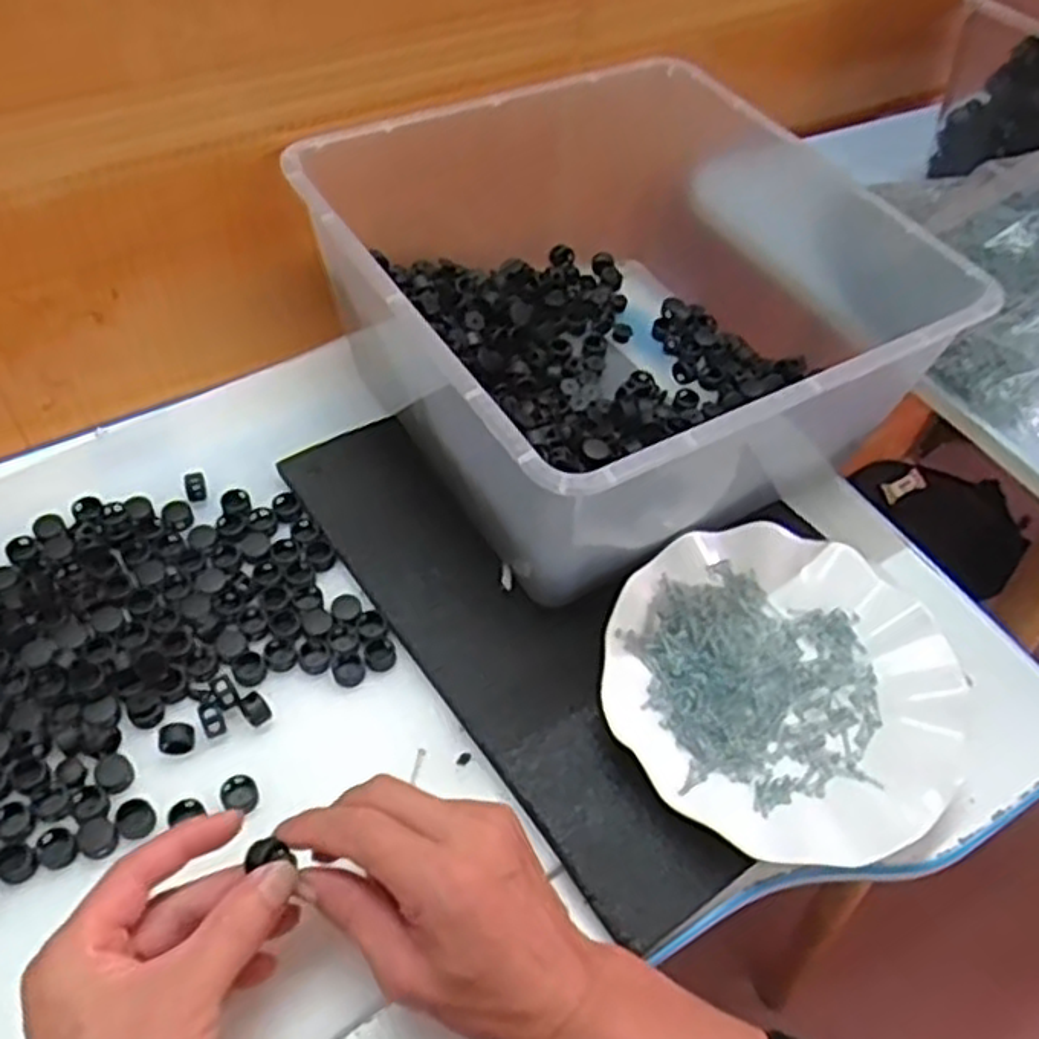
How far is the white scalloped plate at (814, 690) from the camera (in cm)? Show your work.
Edge pixels: (600, 693), (969, 693)
Actual span ≈ 19.3 cm
Span in the image = 969 - 600 = 369 px
Focal length ≈ 940 px
Distance from the camera = focal length · actual span / span in the image = 940 · 19.3 / 369 = 49.2 cm
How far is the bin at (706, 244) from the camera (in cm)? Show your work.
Edge pixels: (471, 519), (982, 270)
Actual span ≈ 35.0 cm
Span in the image = √((982 - 471)² + (519 - 270)²) = 568 px
Distance from the camera = focal length · actual span / span in the image = 940 · 35.0 / 568 = 57.9 cm
